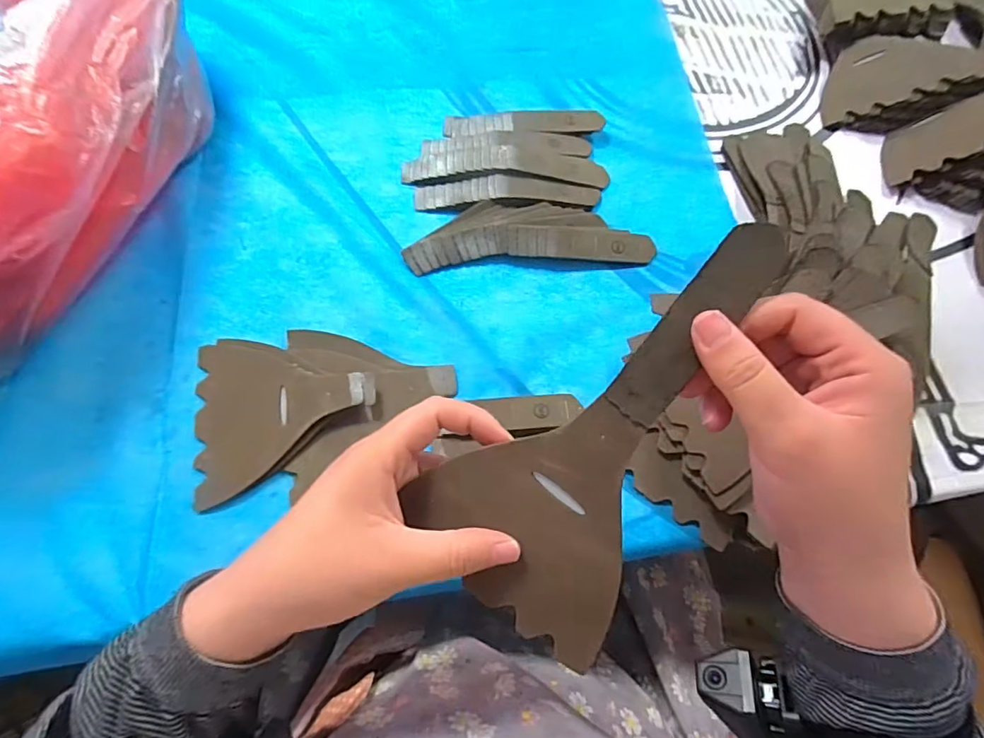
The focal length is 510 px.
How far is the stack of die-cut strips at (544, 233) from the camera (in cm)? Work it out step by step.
Edges: (401, 254), (653, 241)
Actual size ≈ 21.8 cm
Apparent size = √((653 - 401)² + (254 - 241)²) = 252 px
Distance = focal length × actual size / apparent size = 510 × 21.8 / 252 = 44.1 cm
